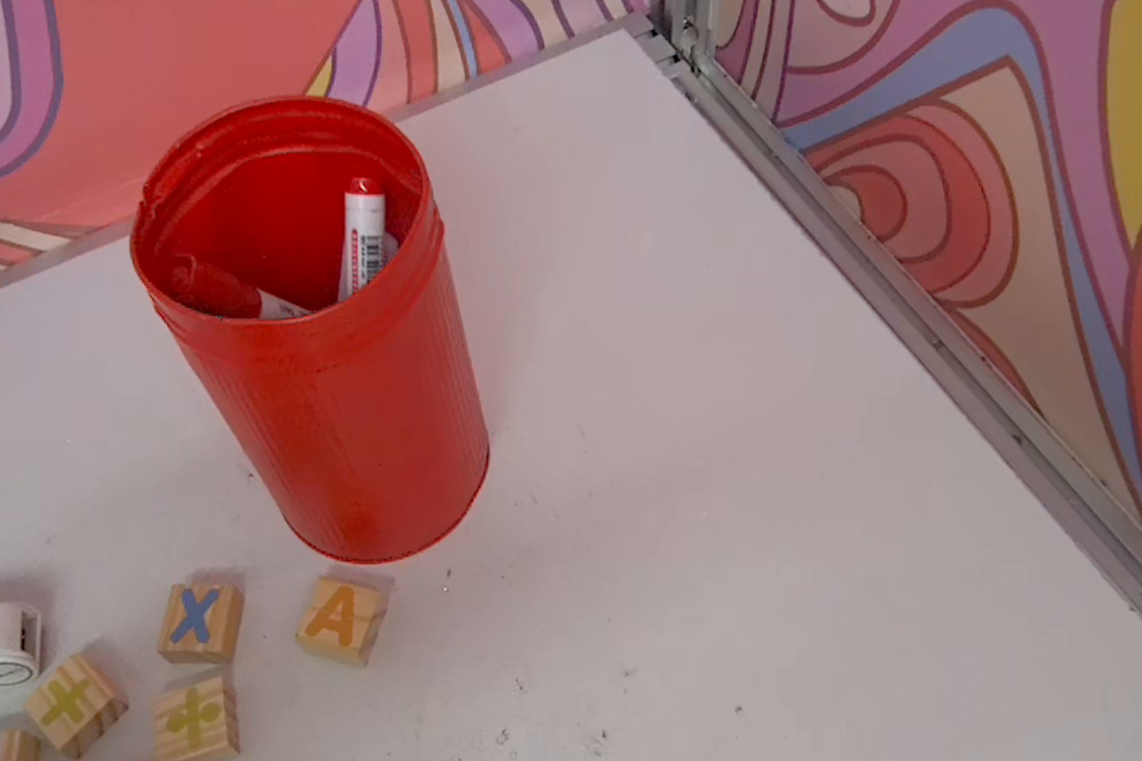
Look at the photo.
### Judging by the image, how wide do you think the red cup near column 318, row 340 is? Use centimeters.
~9.7 cm

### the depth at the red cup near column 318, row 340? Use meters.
~0.288 m

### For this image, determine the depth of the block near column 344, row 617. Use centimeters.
~38.3 cm

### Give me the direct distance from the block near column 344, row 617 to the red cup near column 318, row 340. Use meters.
~0.135 m

